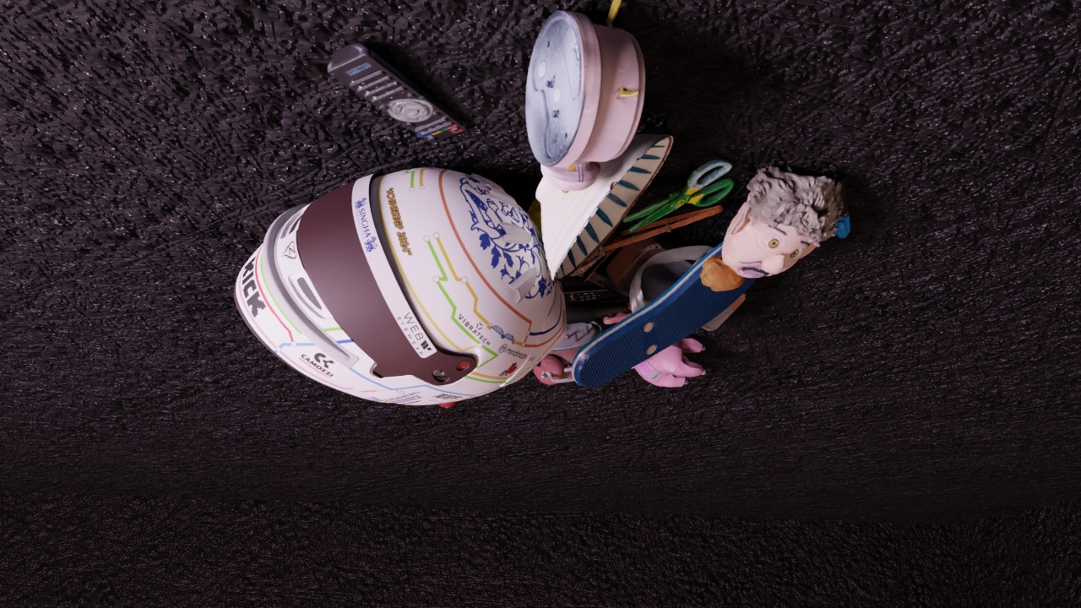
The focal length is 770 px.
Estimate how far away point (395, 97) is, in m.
0.677
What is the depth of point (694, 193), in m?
0.797
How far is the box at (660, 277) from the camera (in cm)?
101.2
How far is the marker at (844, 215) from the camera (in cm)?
85.9
